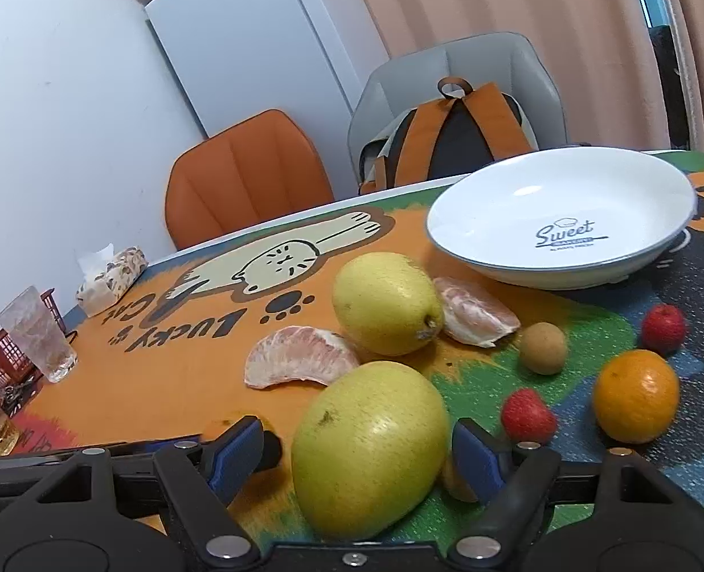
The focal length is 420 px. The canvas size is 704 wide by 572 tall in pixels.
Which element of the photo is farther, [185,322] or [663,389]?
[185,322]

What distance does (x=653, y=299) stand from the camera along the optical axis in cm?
20.8

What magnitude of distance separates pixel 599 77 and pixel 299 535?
60.99 inches

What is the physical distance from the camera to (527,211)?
33.5cm

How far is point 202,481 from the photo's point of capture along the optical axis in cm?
7.3

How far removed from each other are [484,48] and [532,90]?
15.9 centimetres

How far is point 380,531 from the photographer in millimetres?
162

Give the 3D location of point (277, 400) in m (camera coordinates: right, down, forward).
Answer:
(-0.049, 0.075, 0.270)

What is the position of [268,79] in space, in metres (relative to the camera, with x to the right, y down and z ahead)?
(-0.237, -0.596, 1.101)

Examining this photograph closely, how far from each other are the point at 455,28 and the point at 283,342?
55.23 inches

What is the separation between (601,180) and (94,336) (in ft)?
2.236

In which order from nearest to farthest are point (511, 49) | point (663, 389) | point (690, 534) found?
point (690, 534), point (663, 389), point (511, 49)

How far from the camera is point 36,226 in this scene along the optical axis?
77.8cm

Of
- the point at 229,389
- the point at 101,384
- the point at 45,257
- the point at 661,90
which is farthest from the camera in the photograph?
the point at 661,90

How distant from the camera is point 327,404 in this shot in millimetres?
164

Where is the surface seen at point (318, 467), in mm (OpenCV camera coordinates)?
(-13, 68, 149)

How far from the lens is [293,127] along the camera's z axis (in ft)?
3.555

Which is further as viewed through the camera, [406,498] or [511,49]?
[511,49]

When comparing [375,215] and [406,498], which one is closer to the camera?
[406,498]

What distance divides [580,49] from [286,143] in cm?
102.9

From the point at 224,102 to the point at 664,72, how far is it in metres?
1.536

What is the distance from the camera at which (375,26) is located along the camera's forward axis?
1316 millimetres

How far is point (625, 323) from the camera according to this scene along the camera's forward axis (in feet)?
0.670
